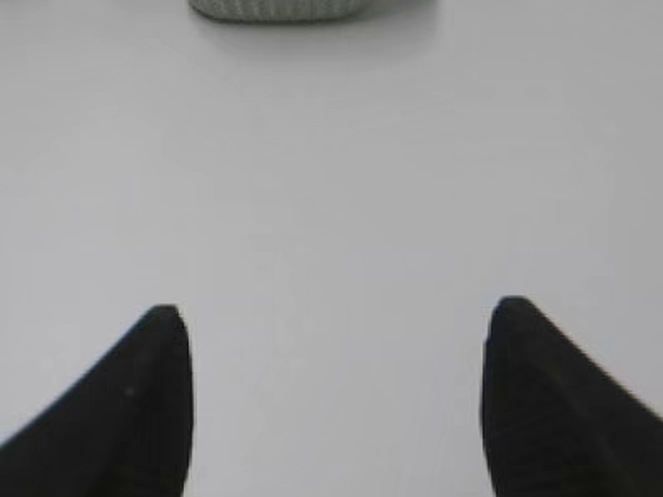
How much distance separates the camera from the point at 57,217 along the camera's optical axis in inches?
15.95

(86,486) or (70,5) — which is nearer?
(86,486)

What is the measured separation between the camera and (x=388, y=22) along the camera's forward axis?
19.01 inches

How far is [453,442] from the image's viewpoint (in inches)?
13.28

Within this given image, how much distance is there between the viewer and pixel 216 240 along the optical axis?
1.298 ft

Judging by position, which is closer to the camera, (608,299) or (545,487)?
(545,487)

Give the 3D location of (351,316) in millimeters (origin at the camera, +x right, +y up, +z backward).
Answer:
(9, -30, -372)

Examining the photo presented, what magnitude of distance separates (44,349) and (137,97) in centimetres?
15.5

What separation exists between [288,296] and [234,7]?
0.189 m

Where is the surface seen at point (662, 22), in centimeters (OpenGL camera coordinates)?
(19.7, 13.5, -47.9)

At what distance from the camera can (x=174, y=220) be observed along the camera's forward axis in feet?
1.322

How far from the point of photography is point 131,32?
481mm

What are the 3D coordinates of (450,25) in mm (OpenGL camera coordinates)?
(71, 133, -480)

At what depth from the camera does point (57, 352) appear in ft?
1.192

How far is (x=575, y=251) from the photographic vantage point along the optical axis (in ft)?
1.278

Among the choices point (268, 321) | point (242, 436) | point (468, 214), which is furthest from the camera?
point (468, 214)

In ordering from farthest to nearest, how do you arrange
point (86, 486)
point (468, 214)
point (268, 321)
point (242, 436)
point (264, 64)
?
point (264, 64), point (468, 214), point (268, 321), point (242, 436), point (86, 486)

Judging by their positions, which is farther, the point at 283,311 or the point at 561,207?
the point at 561,207

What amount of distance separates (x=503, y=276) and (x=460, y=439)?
0.083m

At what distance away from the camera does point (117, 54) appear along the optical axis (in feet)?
1.543

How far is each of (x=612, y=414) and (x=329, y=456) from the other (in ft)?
0.847

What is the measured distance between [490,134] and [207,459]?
0.719 ft

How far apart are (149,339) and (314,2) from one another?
0.390m
